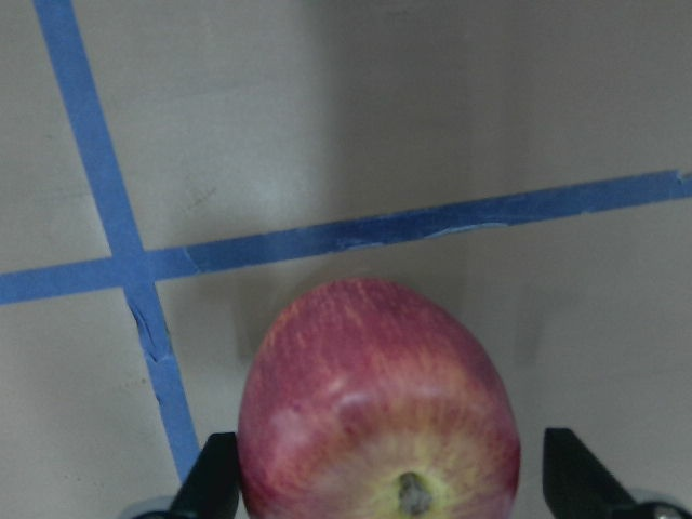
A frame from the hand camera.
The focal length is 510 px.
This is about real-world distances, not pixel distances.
Judging from the image, how far is the point at (97, 399) from the point at (164, 226)? -> 7.1 centimeters.
Need depth of the point at (164, 226) from the camera. -> 16.1 centimeters.
Which of the point at (216, 107) and the point at (97, 399) is at the greater distance from the camera? -> The point at (97, 399).
